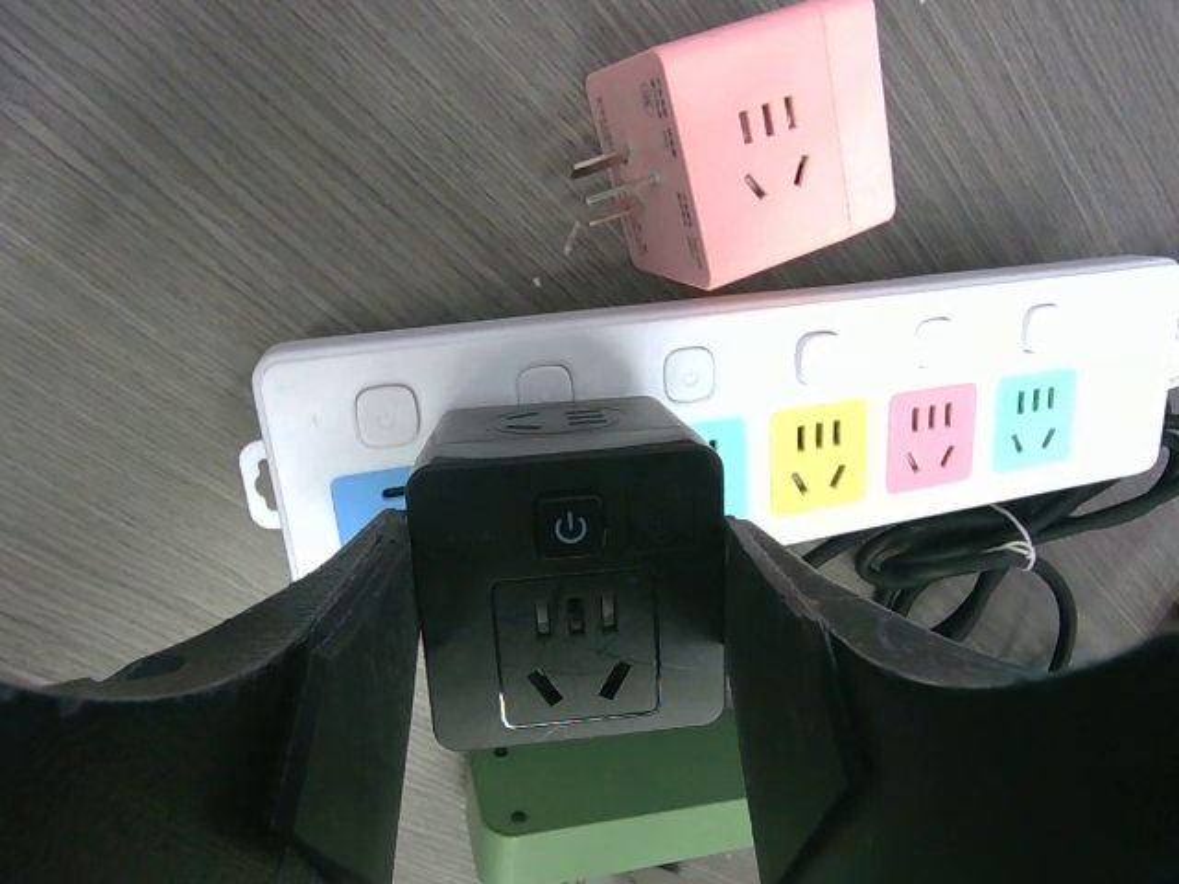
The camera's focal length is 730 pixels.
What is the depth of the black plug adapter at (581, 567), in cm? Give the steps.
Real span ≈ 5.7 cm
Opposite edges: (417, 585), (723, 552)
Span in pixels = √((723 - 417)² + (585 - 552)²) = 308 px
Depth = focal length · real span / span in pixels = 730 · 5.7 / 308 = 13.5 cm
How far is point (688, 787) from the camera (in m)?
0.275
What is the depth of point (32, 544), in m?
0.210
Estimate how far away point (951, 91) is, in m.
0.254
